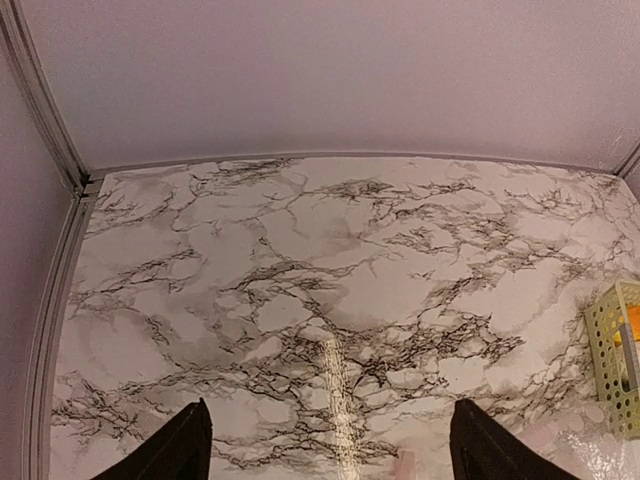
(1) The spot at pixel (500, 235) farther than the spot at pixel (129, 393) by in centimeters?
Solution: about 16.6 centimeters
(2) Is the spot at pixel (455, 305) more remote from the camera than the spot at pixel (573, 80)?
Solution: no
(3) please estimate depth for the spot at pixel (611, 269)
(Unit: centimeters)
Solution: about 43.7 centimeters
